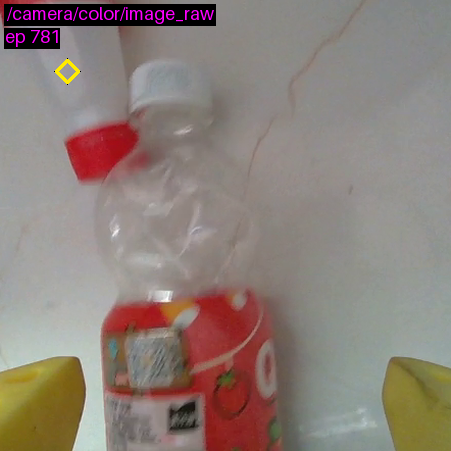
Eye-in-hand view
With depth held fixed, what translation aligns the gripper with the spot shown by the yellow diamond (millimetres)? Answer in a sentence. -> Move 61 millimeters to the left and 60 millimeters up to align with the spot shown by the yellow diamond.
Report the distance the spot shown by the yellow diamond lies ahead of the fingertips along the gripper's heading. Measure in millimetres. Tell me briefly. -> About 88 millimeters, forward only.
